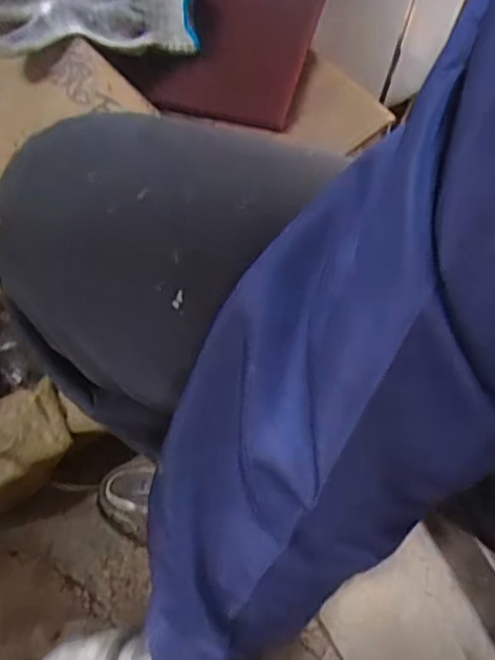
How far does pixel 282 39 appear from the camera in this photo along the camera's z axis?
55.7 cm

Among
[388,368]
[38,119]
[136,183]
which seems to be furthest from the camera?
[38,119]

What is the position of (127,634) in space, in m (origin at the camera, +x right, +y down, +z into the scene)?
(-0.078, 0.197, 0.411)

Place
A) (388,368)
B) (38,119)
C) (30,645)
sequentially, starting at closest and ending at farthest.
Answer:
(388,368) < (38,119) < (30,645)

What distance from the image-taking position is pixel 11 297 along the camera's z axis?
31.1 centimetres

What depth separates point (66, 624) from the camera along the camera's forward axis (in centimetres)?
64.2

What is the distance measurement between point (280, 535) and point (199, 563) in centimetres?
5.8

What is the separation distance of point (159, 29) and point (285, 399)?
40.0 cm

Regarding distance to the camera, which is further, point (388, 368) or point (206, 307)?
point (206, 307)

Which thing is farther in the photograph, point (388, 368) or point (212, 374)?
point (212, 374)

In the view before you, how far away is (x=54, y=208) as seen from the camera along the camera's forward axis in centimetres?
27.7

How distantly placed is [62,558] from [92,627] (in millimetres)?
77

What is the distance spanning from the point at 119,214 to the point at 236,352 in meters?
0.075

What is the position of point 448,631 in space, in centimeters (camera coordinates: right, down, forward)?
(20.1, 30.2, 63.0)

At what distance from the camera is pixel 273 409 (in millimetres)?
273

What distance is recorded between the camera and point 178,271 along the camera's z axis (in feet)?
0.920

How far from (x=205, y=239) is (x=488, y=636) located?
0.562 meters

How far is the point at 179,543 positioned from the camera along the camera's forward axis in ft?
1.052

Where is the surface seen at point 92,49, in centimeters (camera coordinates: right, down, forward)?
(-11.3, -20.4, 48.8)

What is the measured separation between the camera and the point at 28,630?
64.0 cm

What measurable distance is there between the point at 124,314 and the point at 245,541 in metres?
0.120

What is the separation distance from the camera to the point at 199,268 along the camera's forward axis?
280 mm

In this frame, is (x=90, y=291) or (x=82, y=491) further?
(x=82, y=491)
